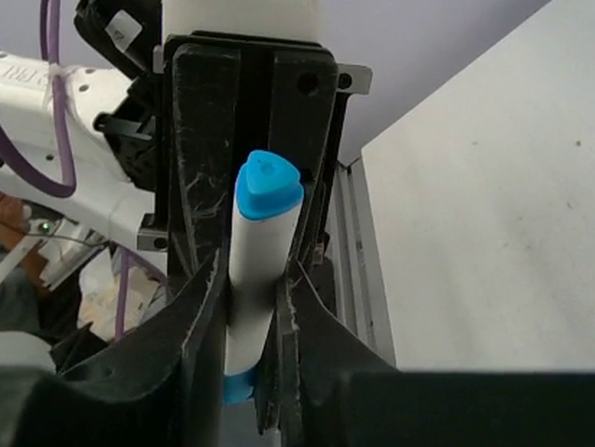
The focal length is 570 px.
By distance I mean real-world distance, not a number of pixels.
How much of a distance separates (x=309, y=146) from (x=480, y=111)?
451mm

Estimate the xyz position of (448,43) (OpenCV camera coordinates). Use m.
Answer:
(0.194, -0.230, 0.719)

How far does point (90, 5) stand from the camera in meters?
0.25

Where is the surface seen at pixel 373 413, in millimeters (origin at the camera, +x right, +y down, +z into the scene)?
(4, 11, 34)

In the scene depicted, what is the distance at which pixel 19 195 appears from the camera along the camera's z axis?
47.7cm

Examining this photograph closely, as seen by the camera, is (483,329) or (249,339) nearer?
(249,339)

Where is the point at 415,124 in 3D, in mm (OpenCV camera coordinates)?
(142, -119, 678)

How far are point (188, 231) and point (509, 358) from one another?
0.919 ft

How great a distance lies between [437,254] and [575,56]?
235 mm

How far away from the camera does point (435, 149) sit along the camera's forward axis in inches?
24.16

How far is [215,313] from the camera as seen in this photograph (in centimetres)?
10.7

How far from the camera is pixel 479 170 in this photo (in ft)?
1.76

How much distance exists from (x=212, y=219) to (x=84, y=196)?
0.33m

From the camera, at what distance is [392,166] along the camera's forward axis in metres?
0.66

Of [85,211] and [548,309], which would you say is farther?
[85,211]

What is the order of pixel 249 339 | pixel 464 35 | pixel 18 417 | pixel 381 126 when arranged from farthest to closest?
pixel 381 126 → pixel 464 35 → pixel 249 339 → pixel 18 417

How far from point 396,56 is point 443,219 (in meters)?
0.29

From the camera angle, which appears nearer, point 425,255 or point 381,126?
point 425,255

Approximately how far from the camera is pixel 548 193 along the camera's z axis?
0.45 m

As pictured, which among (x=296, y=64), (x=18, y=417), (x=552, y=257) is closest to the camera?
(x=18, y=417)

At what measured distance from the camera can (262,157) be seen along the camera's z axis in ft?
0.38

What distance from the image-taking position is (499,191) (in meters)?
0.50

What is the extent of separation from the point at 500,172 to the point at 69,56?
21.35 inches
